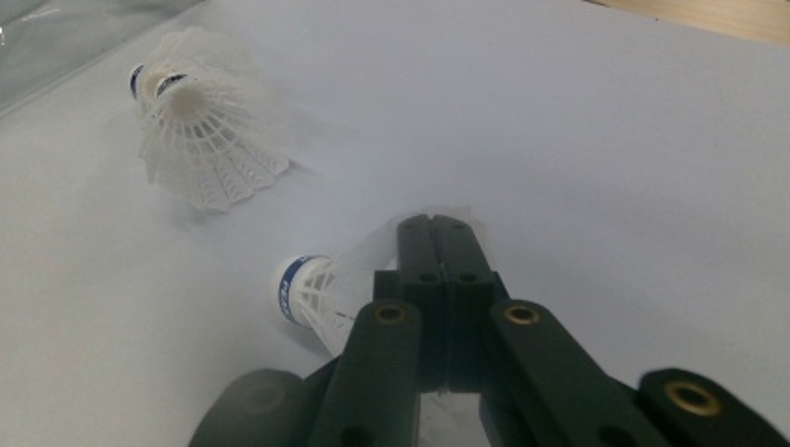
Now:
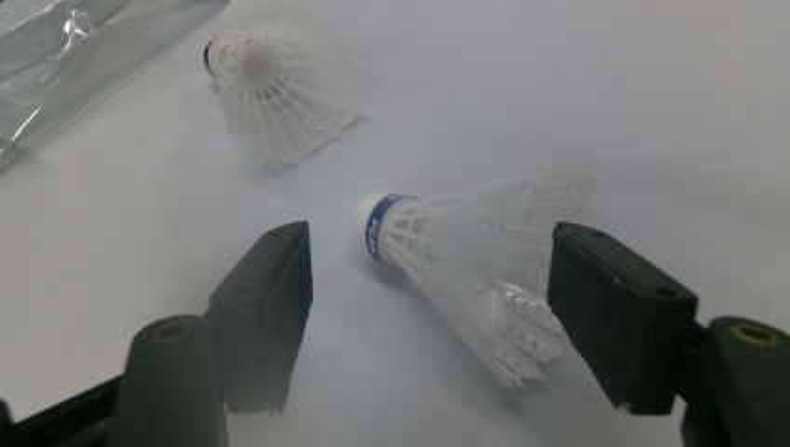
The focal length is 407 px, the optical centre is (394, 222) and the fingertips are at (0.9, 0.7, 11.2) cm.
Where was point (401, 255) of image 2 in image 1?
[308, 313]
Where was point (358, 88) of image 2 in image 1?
[294, 133]
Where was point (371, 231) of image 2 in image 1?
[283, 293]
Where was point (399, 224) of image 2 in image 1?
[307, 283]
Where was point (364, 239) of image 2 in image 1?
[278, 302]
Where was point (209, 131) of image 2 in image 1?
[132, 164]
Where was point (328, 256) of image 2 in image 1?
[253, 317]
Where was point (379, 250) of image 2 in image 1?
[291, 311]
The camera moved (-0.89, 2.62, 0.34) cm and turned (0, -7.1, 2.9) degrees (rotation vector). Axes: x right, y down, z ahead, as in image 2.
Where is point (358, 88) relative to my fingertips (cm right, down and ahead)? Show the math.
In image 1: (294, 133)
Lens distortion: small
Without the rotation = (294, 133) rotated by (0, 7.1, -2.9) degrees = (342, 139)
Disparity in y = 139 - 88 = 51 px
Pixels from centre = 139 - 222 = -83 px
Depth = (focal length × move down - pixels from centre × move ahead) / disparity = (407 × 2.62 - (-83) × 0.34) / 51 = (1066.34 - (-28.22)) / 51 = 1094.56 / 51 = 21.5 cm
Right of the camera = (x - centre x) × depth / focal length = (358 - 394) × 21.5 / 407 = -1.9 cm
Down from the camera = (y - centre y) × depth / focal length = (88 - 222) × 21.5 / 407 = -7.1 cm
From the fingertips = (right, down, depth) - fingertips = (-1.9, -7.1, 21.5) - (0.9, 0.7, 11.2) = (-2.8, -7.8, 10.3) cm
Is that point where the fingertips would close? no
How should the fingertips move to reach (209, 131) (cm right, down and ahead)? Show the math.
In image 1: (132, 164)
Lens distortion: small
Without the rotation = (132, 164) rotated by (0, 7.1, -2.9) degrees = (196, 179)
Disparity in y = 179 - 131 = 48 px
Pixels from centre = 179 - 222 = -43 px
Depth = (focal length × move down - pixels from centre × move ahead) / disparity = (407 × 2.62 - (-43) × 0.34) / 48 = (1066.34 - (-14.62)) / 48 = 1080.96 / 48 = 22.5 cm
Right of the camera = (x - centre x) × depth / focal length = (209 - 394) × 22.5 / 407 = -10.2 cm
Down from the camera = (y - centre y) × depth / focal length = (131 - 222) × 22.5 / 407 = -5.0 cm
From the fingertips = (right, down, depth) - fingertips = (-10.2, -5.0, 22.5) - (0.9, 0.7, 11.2) = (-11.1, -5.7, 11.3) cm
Is that point where the fingertips would close? no
